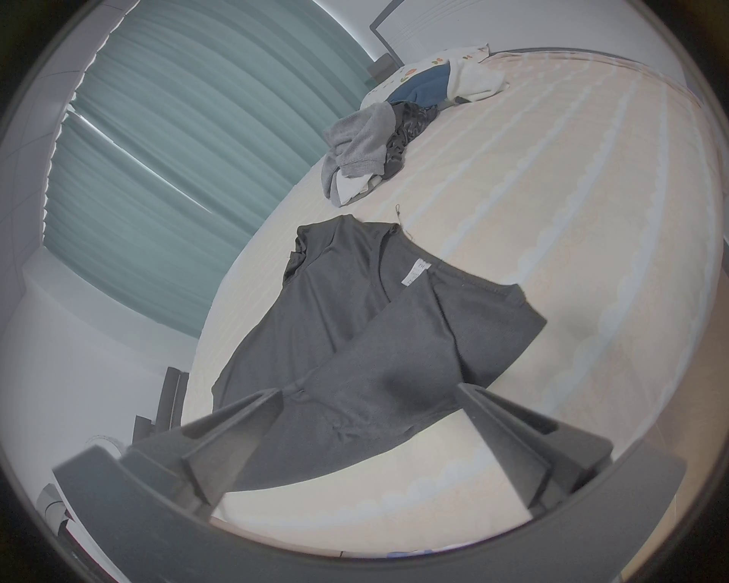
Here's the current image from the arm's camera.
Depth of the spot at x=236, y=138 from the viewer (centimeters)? 98.9 cm.
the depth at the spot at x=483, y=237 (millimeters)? 169 mm.
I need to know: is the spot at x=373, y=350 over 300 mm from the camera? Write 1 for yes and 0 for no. 0
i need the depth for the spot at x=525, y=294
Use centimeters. 12.5 cm.
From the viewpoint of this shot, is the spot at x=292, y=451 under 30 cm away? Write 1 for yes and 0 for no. 1
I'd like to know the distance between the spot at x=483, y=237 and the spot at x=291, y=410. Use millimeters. 294 mm.
